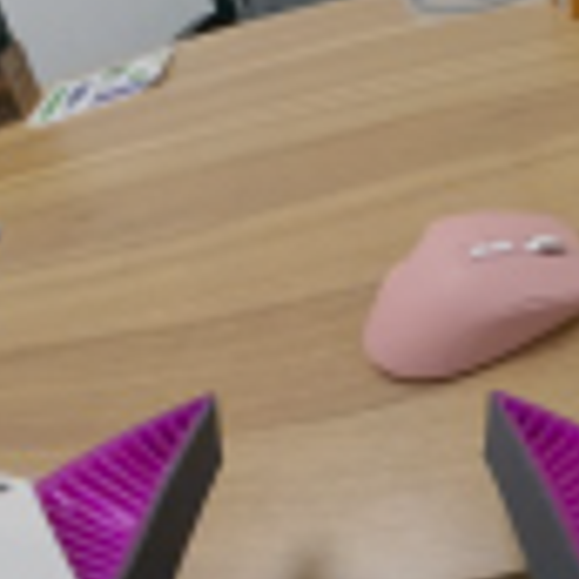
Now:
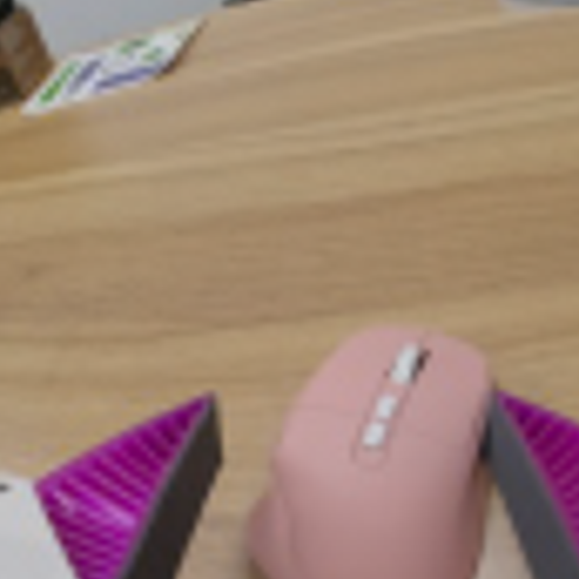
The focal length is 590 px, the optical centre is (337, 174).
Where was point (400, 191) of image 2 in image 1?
[361, 127]
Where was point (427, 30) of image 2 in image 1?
[361, 37]
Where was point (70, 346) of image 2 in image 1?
[137, 249]
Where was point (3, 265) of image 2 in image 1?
[53, 220]
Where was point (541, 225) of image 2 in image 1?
[458, 131]
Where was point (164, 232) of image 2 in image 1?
[193, 174]
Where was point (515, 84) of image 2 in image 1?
[430, 62]
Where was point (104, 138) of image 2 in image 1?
[115, 131]
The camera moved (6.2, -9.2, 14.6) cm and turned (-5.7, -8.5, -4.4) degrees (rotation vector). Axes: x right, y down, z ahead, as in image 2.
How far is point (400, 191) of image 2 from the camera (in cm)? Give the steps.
In image 1: (361, 127)
Lens distortion: small
Corrected for the turn = (361, 127) rotated by (5.7, 8.5, 4.4) degrees = (457, 71)
Parallax in y = 71 - 191 = -120 px
Pixels from centre = 71 - 174 = -103 px
Depth = (focal length · move down - pixels from centre · move ahead) / parallax = (590 · (-9.2) - (-103) · 14.6) / (-120) = (-5428 - (-1503.8)) / (-120) = -3924.2 / (-120) = 32.7 cm
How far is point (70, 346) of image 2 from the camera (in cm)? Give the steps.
In image 1: (137, 249)
Lens distortion: too large to triangulate
Depth by eye ≈ 29.5 cm
